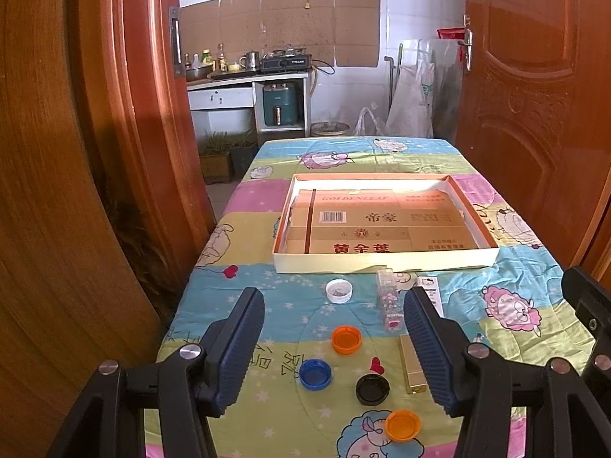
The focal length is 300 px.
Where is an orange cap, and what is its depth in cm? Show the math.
Position in the image: (346, 339)
Endpoints: (330, 340), (362, 340)
Span in the image = 362 − 330 = 32 px
Real span ≈ 3.2 cm
Depth = focal length × real span / span in the image = 300 × 3.2 / 32 = 30.0 cm
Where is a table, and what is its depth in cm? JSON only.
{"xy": [520, 293], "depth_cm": 32.6}
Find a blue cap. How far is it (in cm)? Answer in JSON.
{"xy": [315, 373], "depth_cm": 25.1}
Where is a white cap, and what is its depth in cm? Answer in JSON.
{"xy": [338, 290], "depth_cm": 33.8}
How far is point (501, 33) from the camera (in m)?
0.753
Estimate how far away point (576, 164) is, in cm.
54.5
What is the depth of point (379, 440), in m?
0.197
